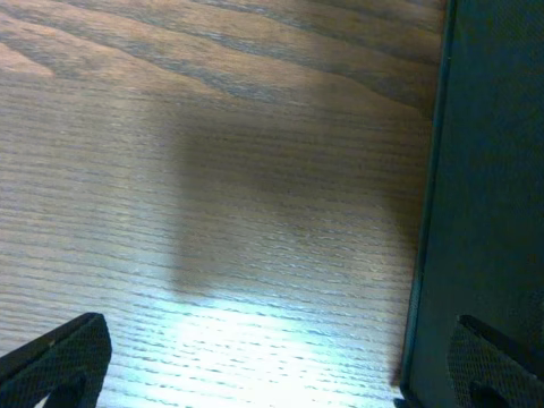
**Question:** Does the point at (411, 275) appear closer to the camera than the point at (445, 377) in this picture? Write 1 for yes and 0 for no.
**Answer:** 0

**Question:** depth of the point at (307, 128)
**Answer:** Close to 15.8 centimetres.

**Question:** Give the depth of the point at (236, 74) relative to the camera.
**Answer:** Roughly 15.8 centimetres.

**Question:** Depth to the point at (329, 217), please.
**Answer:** Looks like 15.8 centimetres.

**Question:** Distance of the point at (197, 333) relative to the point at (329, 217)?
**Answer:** Just about 7.6 centimetres.

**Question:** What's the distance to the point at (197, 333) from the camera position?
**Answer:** The point at (197, 333) sits about 15.9 centimetres away.

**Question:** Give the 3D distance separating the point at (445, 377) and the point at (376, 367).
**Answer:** approx 3.9 centimetres

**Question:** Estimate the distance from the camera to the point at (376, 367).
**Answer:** 15.9 centimetres, roughly.

